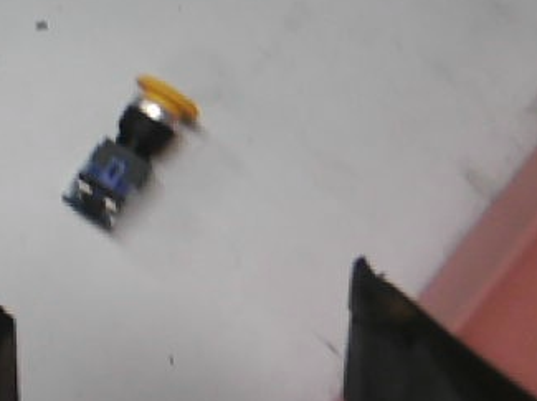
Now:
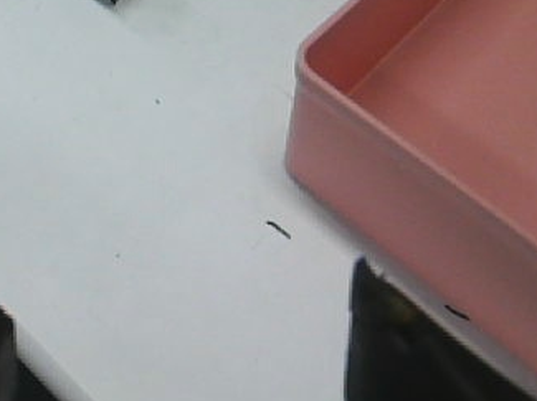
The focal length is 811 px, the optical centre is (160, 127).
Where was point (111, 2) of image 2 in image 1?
[107, 227]
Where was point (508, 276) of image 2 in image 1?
out of view
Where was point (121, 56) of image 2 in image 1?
[127, 308]
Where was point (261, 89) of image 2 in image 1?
[293, 342]
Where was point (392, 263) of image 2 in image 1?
out of view
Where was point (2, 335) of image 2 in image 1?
on the gripper
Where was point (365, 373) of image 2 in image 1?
on the gripper
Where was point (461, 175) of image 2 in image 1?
out of view
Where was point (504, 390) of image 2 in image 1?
on the gripper
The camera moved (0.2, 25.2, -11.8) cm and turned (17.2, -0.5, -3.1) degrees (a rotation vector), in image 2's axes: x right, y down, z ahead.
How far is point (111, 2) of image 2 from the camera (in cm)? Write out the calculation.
Match in image 1: (107, 227)
Lens distortion: small
With the camera's turn undone = (107, 227) rotated by (-17.2, 0.5, 3.1) degrees = (97, 488)
Shift in y = 488 - 2 = 486 px
Pixels from centre = 488 - 127 = 361 px
Depth = (focal length * move down - pixels from centre * move ahead) / shift = (811 * 25.2 - 361 * (-11.8)) / 486 = (20437.2 - (-4259.8)) / 486 = 24697 / 486 = 50.8 cm
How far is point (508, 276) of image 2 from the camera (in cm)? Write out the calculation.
Match in image 1: out of view, so can't triangulate
Estimated depth ~ 35.7 cm
